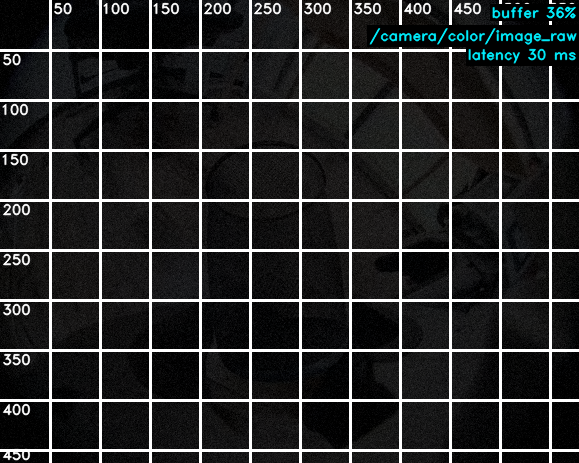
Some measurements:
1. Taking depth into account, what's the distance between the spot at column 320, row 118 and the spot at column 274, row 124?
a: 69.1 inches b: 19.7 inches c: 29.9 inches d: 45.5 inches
c
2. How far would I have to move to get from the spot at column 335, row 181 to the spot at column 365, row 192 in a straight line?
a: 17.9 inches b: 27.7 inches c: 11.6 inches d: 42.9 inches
c
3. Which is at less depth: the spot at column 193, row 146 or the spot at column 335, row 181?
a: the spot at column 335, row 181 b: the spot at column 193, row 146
b
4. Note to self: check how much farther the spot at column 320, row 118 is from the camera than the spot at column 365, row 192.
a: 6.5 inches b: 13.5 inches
b
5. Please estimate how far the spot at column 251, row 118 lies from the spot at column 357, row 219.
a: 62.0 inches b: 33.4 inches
b
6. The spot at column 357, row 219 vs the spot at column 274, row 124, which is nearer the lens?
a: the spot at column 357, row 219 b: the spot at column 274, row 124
a
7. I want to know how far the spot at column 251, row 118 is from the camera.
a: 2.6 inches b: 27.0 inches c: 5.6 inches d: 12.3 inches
b
